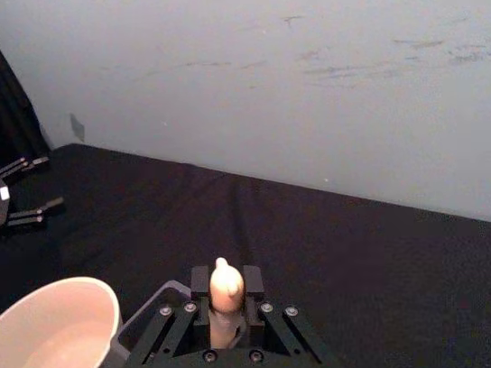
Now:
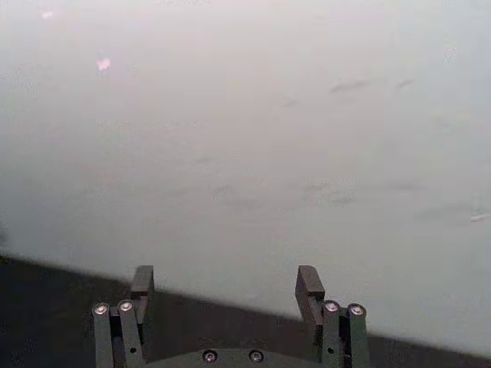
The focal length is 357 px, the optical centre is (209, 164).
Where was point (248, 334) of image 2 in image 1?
[327, 213]
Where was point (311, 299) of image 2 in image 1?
on the gripper
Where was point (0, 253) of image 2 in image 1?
[79, 142]
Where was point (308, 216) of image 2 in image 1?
[413, 82]
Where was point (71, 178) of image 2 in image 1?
[139, 57]
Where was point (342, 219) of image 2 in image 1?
[460, 82]
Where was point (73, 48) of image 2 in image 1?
out of view
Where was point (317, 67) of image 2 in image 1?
out of view
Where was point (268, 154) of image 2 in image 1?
[369, 2]
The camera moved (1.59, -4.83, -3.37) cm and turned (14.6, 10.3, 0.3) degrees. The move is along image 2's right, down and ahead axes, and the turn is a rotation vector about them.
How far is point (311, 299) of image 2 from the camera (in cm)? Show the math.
Match in image 1: it moves with the camera, so can't triangulate
Estimated depth: about 14.5 cm
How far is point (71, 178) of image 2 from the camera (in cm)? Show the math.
Match in image 1: (139, 57)
Lens distortion: small
With the camera's turn undone = (139, 57) rotated by (-14.6, -10.3, -0.3) degrees = (73, 149)
Disparity in y = 149 - 178 = -29 px
Pixels from centre = 149 - 164 = -15 px
Depth = (focal length * move down - pixels from centre * move ahead) / disparity = (357 * (-4.83) - (-15) * (-3.37)) / (-29) = (-1724.31 - 50.55) / (-29) = -1774.86 / (-29) = 61.2 cm
